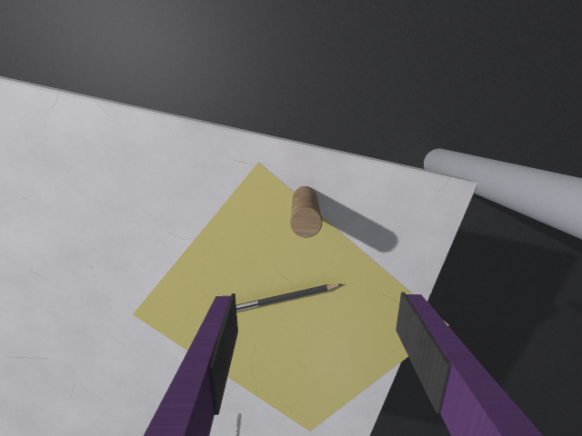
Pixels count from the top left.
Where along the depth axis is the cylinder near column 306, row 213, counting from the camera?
Its depth is about 204 mm.
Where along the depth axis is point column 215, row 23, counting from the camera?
Its depth is about 869 mm.
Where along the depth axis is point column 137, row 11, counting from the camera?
Its depth is about 865 mm.
